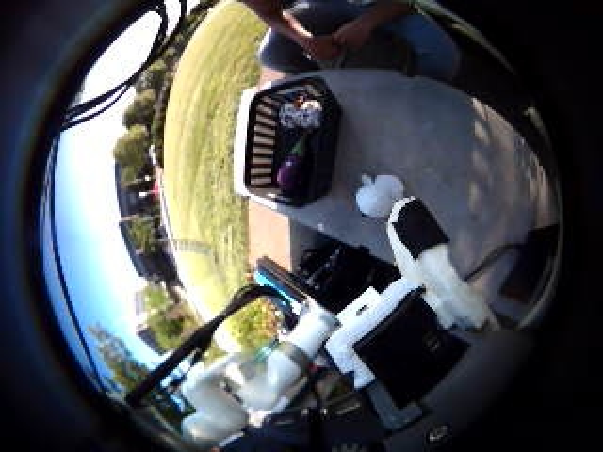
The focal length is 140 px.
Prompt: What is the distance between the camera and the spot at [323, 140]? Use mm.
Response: 319 millimetres

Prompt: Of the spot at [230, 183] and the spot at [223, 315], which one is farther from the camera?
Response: the spot at [230, 183]

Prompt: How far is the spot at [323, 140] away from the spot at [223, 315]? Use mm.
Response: 490 millimetres

